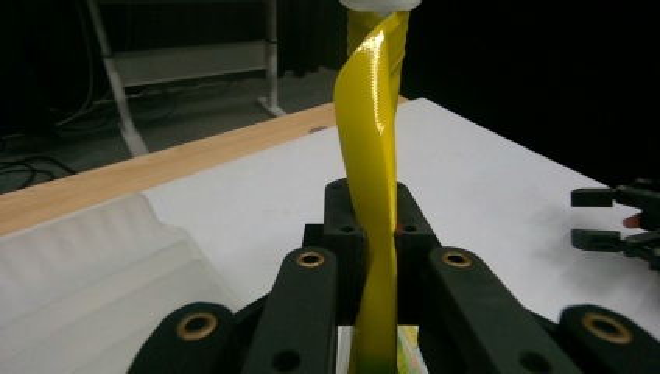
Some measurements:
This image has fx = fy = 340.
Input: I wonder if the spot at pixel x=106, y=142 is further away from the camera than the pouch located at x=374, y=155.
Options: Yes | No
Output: Yes
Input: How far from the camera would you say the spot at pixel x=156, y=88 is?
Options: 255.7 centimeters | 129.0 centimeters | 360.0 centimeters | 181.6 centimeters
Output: 181.6 centimeters
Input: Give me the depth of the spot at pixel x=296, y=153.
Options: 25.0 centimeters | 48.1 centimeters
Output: 48.1 centimeters
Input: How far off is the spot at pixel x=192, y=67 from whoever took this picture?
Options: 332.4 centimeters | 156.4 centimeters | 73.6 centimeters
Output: 156.4 centimeters
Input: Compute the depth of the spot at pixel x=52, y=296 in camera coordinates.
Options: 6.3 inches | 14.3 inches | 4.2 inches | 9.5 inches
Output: 9.5 inches
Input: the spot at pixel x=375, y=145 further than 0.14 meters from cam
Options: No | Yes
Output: No
